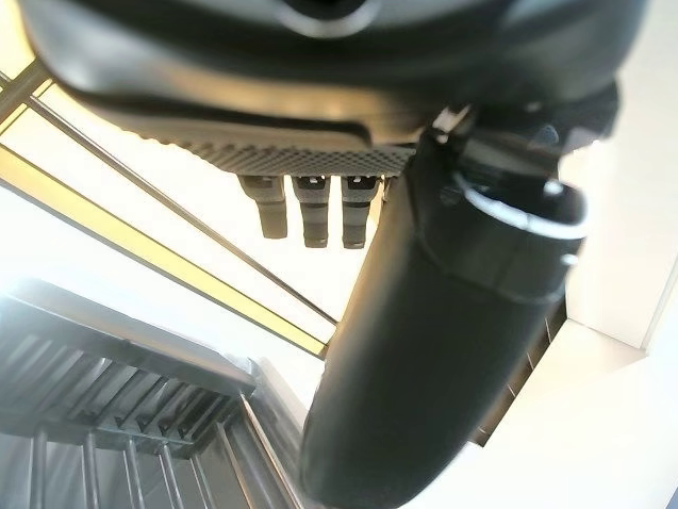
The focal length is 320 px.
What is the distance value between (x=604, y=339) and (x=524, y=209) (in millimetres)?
1691

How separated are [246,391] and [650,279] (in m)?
1.290

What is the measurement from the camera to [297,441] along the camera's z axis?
0.297 m

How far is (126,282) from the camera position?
313mm

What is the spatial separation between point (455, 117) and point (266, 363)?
1.183ft

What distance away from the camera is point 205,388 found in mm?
299

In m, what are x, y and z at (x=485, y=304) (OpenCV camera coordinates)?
(0.027, 0.009, 0.058)

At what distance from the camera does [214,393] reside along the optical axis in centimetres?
31.1

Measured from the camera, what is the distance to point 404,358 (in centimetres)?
6.6

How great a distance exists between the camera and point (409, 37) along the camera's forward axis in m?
0.042

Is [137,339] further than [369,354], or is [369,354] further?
[137,339]

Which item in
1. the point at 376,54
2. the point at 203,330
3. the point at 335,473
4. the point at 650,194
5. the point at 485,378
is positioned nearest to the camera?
the point at 376,54

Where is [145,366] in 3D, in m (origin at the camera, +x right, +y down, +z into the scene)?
(-0.155, 0.090, 0.265)

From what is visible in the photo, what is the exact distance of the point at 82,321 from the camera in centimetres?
22.9

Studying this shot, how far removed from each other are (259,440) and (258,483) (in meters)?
0.035

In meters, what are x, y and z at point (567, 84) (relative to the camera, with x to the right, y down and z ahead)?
(0.034, -0.026, 0.048)

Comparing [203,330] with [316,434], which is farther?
[203,330]

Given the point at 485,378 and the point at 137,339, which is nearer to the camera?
the point at 485,378

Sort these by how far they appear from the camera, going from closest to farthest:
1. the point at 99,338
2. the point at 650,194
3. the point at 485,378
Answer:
the point at 485,378
the point at 99,338
the point at 650,194

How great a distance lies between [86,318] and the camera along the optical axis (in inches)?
9.22

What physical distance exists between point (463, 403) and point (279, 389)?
305 millimetres

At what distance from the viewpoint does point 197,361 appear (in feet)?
0.957

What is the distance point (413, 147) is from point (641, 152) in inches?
40.45
